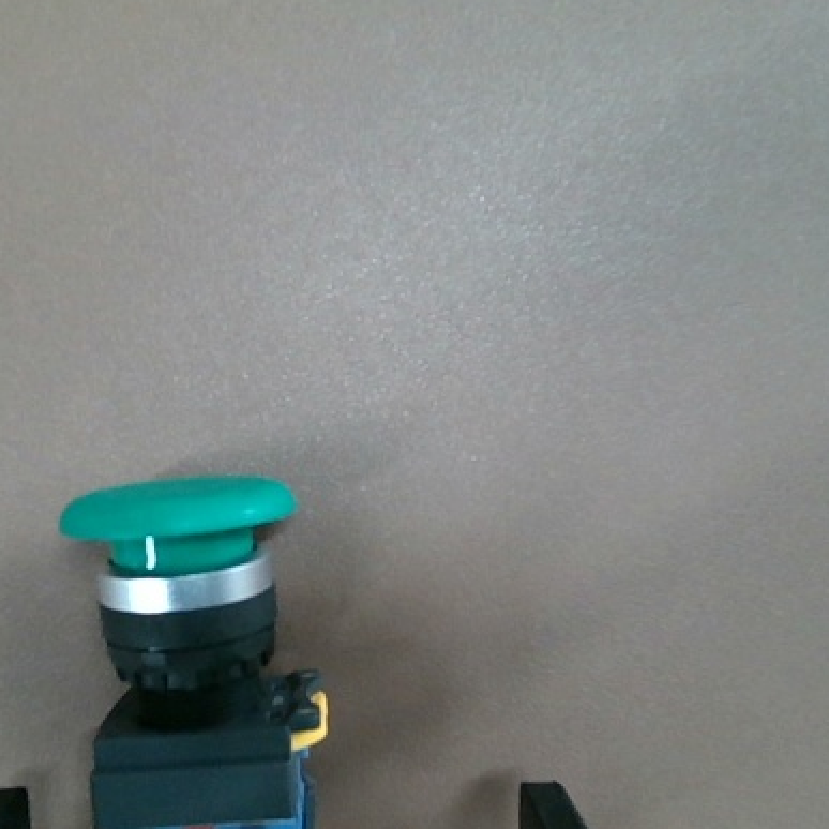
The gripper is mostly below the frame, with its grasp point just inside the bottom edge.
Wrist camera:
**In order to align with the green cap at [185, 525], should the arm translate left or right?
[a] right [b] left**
b

